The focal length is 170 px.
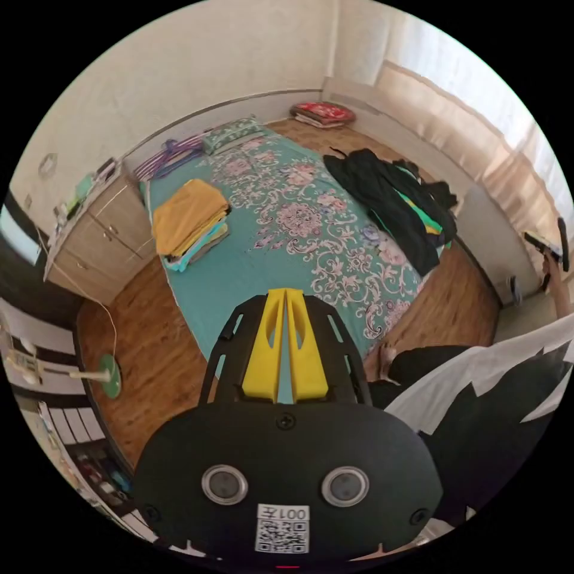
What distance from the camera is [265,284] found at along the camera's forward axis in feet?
1.913

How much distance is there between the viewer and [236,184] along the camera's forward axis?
775 millimetres

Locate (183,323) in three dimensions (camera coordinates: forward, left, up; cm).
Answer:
(101.1, 73.4, -21.7)

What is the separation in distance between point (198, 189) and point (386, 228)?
75.3 centimetres

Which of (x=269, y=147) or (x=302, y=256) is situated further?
(x=269, y=147)

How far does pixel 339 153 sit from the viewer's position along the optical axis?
35.79 inches

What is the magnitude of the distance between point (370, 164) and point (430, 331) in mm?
1257

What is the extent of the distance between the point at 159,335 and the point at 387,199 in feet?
5.354

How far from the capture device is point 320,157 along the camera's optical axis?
2.838 feet

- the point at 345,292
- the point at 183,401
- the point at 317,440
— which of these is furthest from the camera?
the point at 183,401

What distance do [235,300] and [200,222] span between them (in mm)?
280

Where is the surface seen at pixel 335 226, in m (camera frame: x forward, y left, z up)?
(0.665, -0.191, 0.273)

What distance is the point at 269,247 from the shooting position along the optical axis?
63.3cm

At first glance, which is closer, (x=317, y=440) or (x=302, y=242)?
(x=317, y=440)

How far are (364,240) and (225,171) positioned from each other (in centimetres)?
89.7

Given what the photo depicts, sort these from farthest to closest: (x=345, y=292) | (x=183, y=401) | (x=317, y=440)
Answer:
(x=183, y=401)
(x=345, y=292)
(x=317, y=440)

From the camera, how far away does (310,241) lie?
63.8cm

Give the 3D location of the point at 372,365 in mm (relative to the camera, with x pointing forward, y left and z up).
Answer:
(927, -524, -467)

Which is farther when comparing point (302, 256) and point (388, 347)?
point (388, 347)

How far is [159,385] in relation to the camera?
0.861 meters

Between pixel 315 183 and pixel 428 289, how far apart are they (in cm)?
119.8

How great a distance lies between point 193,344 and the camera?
96.6 centimetres

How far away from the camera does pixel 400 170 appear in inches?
30.13
